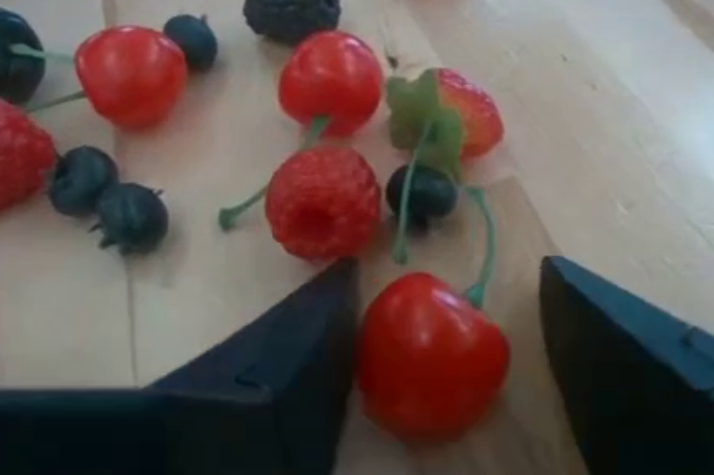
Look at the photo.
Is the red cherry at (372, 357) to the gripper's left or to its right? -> left
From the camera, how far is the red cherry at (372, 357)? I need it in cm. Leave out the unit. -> 8.6
